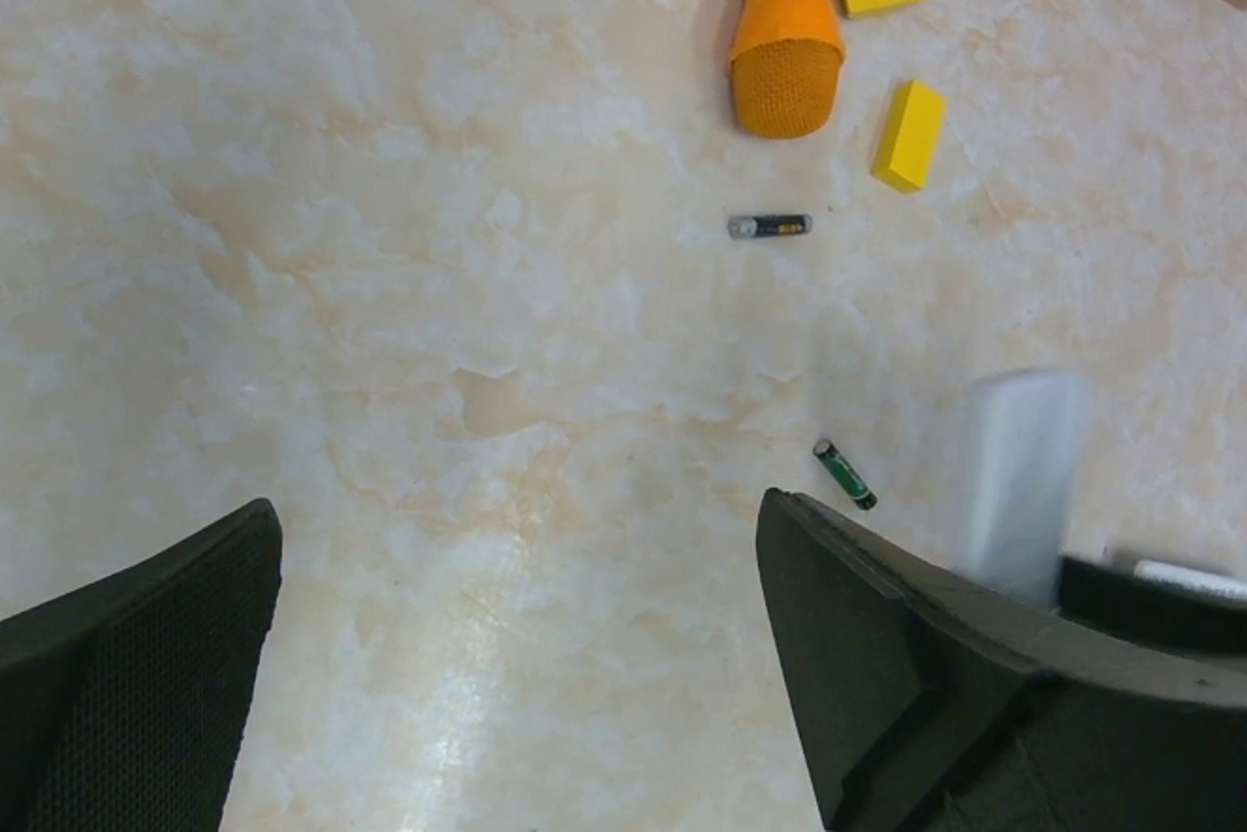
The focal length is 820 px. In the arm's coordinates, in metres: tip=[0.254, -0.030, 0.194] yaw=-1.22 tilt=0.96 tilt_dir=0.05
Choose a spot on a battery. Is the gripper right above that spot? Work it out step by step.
Battery: at (830, 456)
Going straight down, the gripper lands at: (349, 468)
Error right in the image ≈ 0.230 m
Error up in the image ≈ 0.004 m
Image right, in the arm's axes = (cos(yaw), sin(yaw)) = (cos(-1.22), sin(-1.22)) = (0.344, -0.939)
Image up, in the arm's axes = (-sin(yaw), cos(yaw)) = (0.939, 0.344)
Move = error right * image right + error up * image up = 0.230 * (0.344, -0.939) + 0.004 * (0.939, 0.344) = (0.083, -0.215) m
New position = tip + move = (0.254, -0.030) + (0.083, -0.215) = (0.337, -0.245) m
Distance to move = sqrt(0.083^2 + (-0.215)^2) = 0.230 m
Lined up (within 0.02 m)? 0.230 >= 0.02, so no
